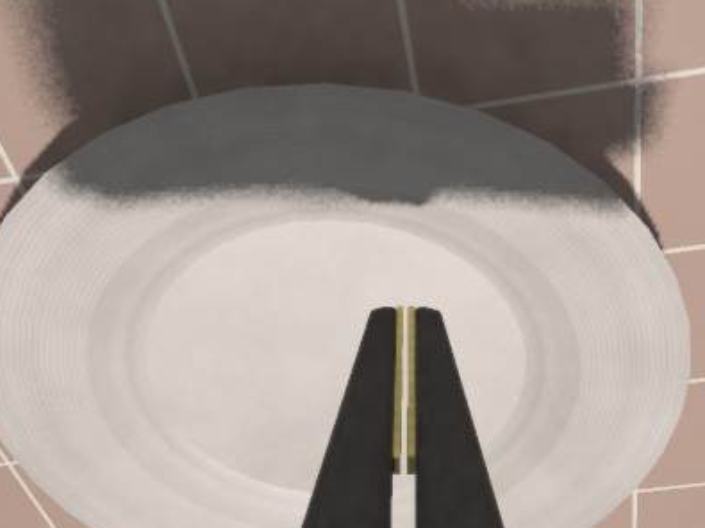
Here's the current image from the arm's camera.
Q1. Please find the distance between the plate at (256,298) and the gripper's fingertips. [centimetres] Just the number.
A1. 6.0

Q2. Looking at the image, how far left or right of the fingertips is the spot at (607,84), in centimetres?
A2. 4.4 to the right

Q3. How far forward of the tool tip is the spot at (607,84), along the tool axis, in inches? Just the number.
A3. 1.7

